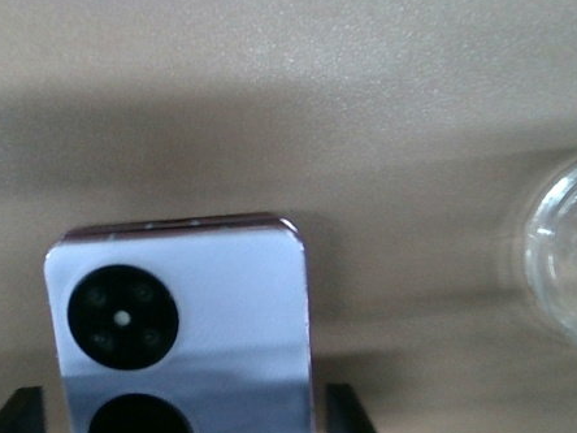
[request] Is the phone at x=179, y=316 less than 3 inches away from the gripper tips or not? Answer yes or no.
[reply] Yes.
